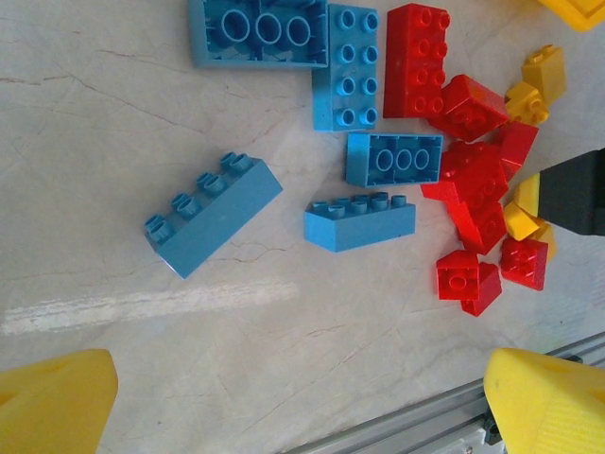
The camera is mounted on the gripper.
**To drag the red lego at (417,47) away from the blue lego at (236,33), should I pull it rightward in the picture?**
Yes.

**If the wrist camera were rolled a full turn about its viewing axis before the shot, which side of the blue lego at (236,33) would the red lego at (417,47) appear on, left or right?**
Right.

